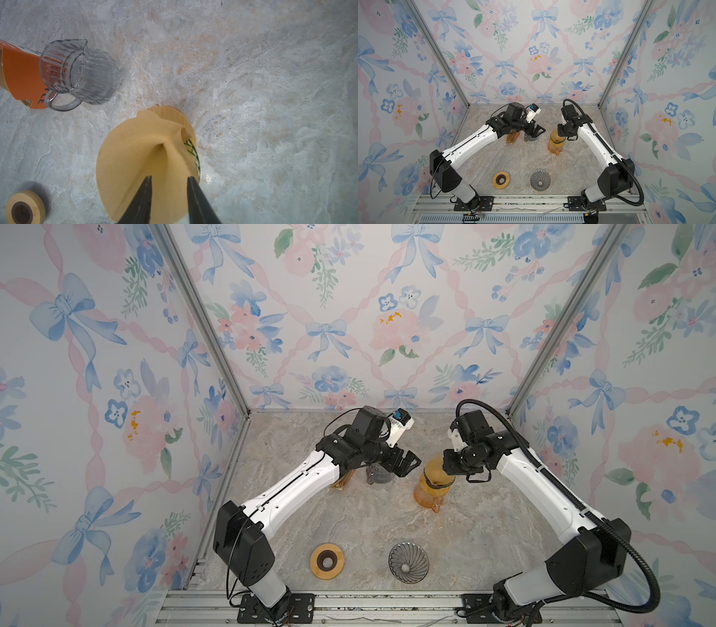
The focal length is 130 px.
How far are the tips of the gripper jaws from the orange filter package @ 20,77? 30.8 cm
